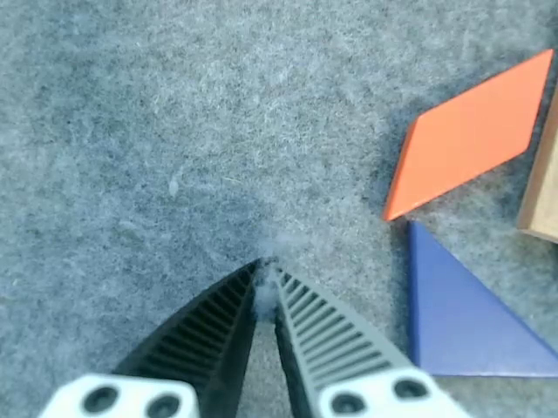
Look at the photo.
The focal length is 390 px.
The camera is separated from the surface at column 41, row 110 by 14.1 centimeters.
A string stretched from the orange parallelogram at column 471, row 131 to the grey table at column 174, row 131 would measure 9.7 centimeters.
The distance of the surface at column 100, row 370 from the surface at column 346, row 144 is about 11.3 centimeters.
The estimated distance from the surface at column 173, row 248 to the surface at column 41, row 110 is 6.9 centimeters.
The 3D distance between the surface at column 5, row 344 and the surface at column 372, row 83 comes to 15.5 centimeters.
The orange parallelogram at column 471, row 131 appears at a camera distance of 12.1 centimeters.
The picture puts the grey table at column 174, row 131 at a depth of 13.8 centimeters.
